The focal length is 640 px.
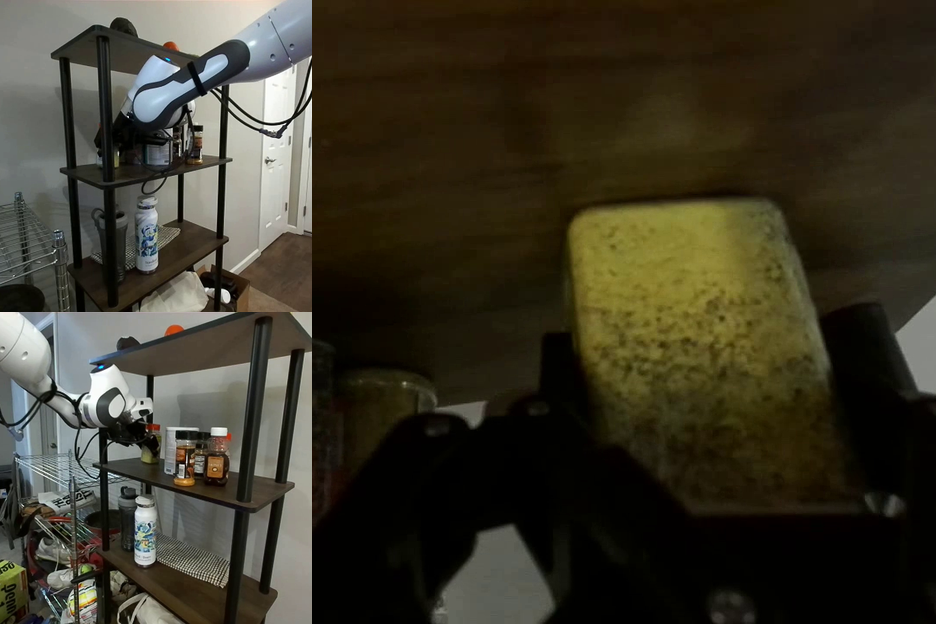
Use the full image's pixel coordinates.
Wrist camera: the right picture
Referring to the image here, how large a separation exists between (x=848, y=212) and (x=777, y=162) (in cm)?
4.0

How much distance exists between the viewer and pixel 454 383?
25.4cm

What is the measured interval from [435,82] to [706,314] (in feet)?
0.257

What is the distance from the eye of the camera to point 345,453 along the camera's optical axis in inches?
8.11

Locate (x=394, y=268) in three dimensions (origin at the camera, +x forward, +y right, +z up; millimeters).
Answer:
(171, -63, 12)

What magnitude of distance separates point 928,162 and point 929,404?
0.257ft

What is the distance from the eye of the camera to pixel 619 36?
12.0 centimetres

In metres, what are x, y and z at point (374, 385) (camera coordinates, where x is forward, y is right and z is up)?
(0.224, -0.090, -0.027)

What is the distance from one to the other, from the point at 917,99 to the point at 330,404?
0.187 meters

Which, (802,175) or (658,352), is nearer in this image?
(658,352)

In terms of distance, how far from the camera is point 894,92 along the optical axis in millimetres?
150

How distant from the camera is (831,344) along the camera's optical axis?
0.255 m

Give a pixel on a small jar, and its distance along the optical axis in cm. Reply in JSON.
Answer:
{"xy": [383, 404], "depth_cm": 22.4}

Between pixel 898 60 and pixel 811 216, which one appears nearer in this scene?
pixel 898 60

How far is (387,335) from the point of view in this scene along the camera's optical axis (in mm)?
206

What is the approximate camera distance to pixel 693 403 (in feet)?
0.468

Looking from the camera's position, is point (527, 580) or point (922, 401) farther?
point (527, 580)

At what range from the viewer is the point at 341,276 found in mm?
170
